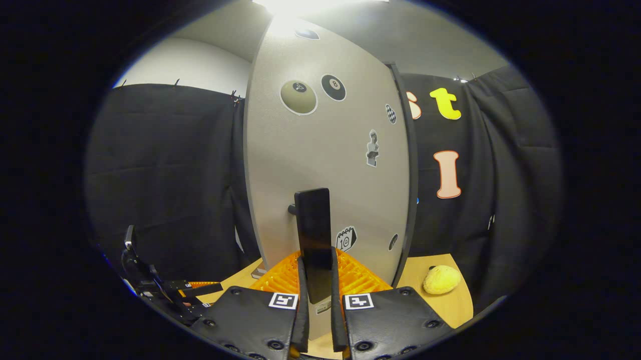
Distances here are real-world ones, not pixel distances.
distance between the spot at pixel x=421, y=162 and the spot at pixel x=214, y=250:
55.6 cm
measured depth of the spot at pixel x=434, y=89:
23.4 cm
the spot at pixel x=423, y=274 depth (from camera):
19.2 cm
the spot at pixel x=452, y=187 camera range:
24.2 cm
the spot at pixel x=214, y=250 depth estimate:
33.5 cm
